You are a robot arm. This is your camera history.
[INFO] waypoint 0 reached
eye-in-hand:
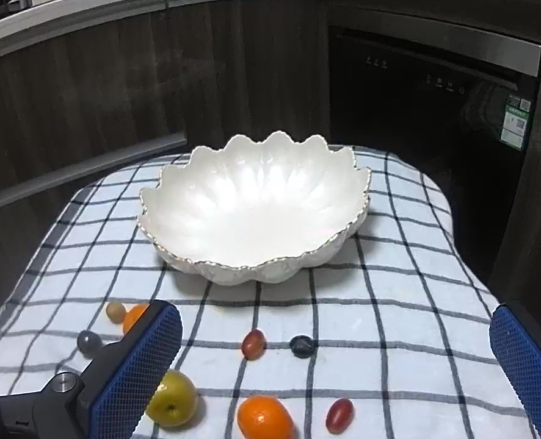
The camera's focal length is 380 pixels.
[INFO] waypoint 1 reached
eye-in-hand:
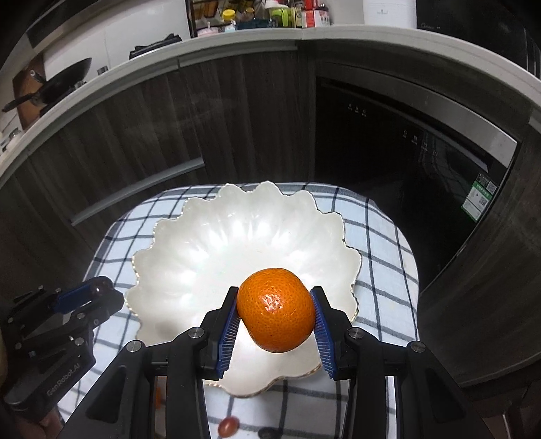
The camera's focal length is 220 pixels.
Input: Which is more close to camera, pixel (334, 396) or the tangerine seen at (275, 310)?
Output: The tangerine seen at (275, 310)
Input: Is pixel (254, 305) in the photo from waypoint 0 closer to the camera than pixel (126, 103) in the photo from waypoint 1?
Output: Yes
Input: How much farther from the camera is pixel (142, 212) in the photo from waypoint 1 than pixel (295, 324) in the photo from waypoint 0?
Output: 5.9 cm
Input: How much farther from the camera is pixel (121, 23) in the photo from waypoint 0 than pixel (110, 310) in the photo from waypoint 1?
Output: 58.9 cm
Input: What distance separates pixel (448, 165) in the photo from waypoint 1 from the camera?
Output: Roughly 29.1 cm
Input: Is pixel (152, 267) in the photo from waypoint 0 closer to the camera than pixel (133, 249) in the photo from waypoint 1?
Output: No
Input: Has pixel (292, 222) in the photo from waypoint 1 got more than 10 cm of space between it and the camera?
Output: Yes
